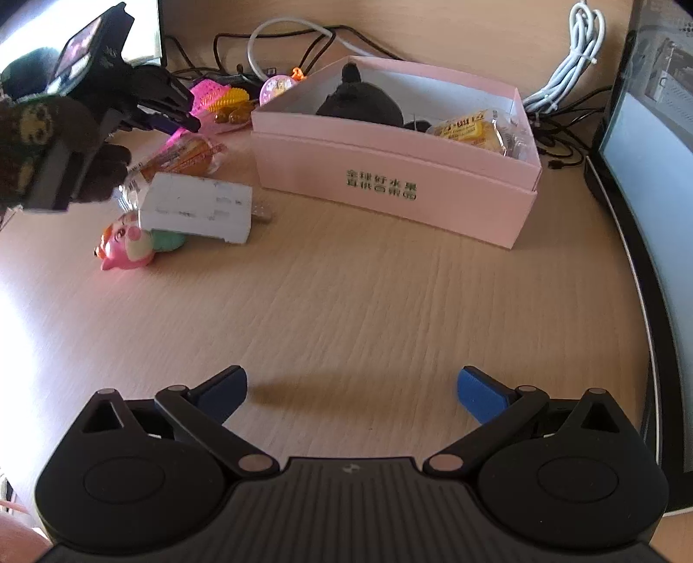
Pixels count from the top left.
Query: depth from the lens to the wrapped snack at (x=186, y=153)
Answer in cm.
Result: Around 22.6 centimeters.
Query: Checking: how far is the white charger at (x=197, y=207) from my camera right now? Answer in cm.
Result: Estimated at 18.9 centimeters.
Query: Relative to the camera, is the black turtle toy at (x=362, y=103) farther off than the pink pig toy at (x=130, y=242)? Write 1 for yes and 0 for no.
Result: 1
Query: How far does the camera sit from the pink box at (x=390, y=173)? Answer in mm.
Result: The pink box at (x=390, y=173) sits about 190 millimeters away.
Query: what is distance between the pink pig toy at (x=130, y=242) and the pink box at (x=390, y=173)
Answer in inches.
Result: Roughly 6.8 inches.
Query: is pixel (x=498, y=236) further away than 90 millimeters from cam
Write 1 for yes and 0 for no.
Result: 1
